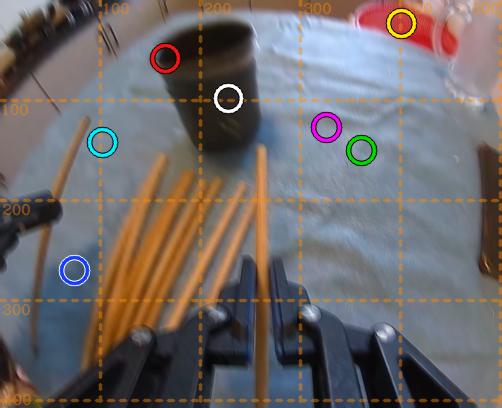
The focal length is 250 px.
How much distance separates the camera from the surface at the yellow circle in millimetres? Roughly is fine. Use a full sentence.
The camera's distance to the surface at the yellow circle comes out to 513 mm.
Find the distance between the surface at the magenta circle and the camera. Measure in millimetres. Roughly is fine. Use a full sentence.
Looking through the camera, the surface at the magenta circle is about 222 mm away.
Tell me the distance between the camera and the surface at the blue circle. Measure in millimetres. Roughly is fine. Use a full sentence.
The camera is separated from the surface at the blue circle by 184 mm.
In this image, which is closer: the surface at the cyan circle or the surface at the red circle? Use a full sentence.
Measured from the camera, the closer of the surface at the cyan circle and the surface at the red circle is the surface at the red circle.
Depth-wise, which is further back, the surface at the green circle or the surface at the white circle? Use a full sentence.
Comparing the surface at the white circle and the surface at the green circle, the more distant object is the surface at the green circle.
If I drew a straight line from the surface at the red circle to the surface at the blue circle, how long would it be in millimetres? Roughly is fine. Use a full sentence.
The direct distance between the surface at the red circle and the surface at the blue circle works out to 208 mm.
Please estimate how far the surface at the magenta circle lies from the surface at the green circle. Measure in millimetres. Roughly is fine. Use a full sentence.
The Euclidean distance from the surface at the magenta circle to the surface at the green circle measures 42 mm.
